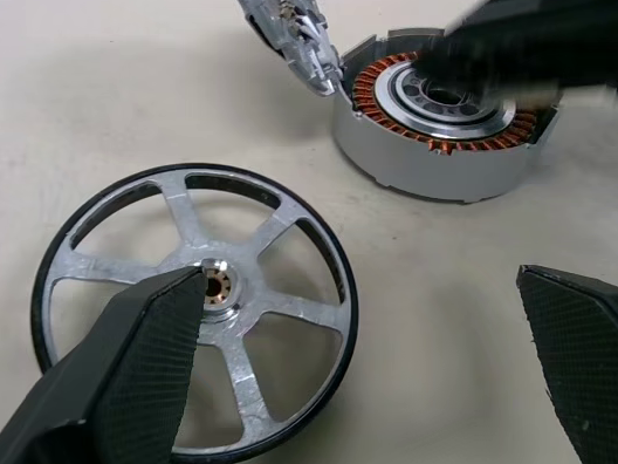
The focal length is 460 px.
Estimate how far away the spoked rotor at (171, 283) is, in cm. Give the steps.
Actual span ≈ 7.9 cm
Edge pixels: (76, 214), (328, 398)
Apparent span = √((328 - 76)² + (398 - 214)²) = 312 px
Depth = focal length × actual span / apparent span = 460 × 7.9 / 312 = 11.6 cm
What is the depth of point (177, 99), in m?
0.201
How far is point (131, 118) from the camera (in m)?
0.191
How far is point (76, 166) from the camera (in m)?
0.171
